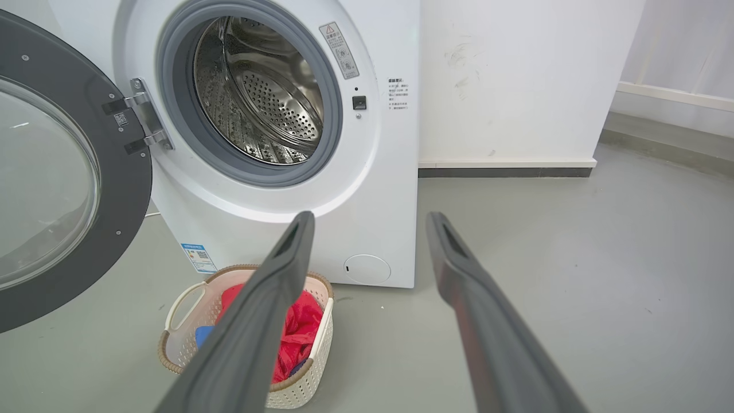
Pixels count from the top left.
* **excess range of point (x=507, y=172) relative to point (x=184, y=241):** 39.1 cm
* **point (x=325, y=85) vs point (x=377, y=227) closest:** point (x=325, y=85)
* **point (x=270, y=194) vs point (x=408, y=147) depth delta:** 12.8 cm
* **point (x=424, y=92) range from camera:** 98.3 cm
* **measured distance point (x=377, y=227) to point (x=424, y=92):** 61.4 cm
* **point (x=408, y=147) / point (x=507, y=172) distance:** 80.3 cm
